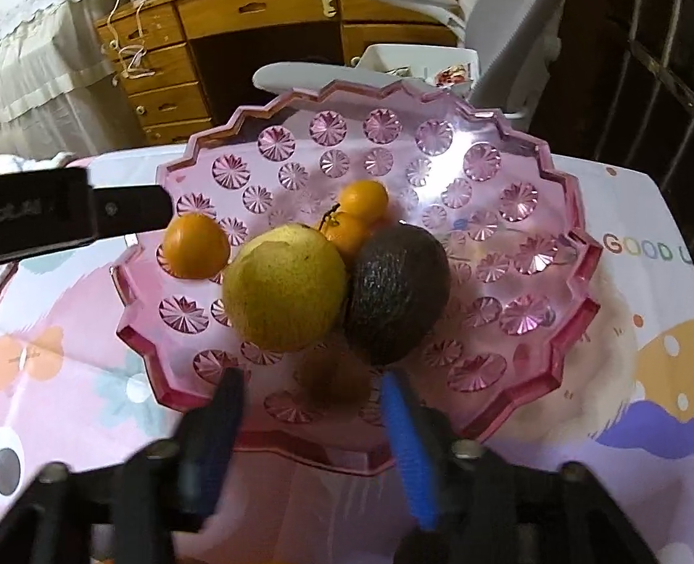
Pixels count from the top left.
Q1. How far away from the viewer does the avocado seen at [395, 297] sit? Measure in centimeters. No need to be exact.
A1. 18 centimeters.

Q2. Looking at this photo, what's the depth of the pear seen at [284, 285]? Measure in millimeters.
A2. 169 millimeters.

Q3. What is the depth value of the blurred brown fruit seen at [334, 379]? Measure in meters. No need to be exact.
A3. 0.18 meters.

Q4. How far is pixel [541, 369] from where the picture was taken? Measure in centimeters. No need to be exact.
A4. 14 centimeters.

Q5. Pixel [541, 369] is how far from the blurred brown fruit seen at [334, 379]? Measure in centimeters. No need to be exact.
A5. 10 centimeters.

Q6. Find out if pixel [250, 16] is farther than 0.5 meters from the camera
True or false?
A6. True.

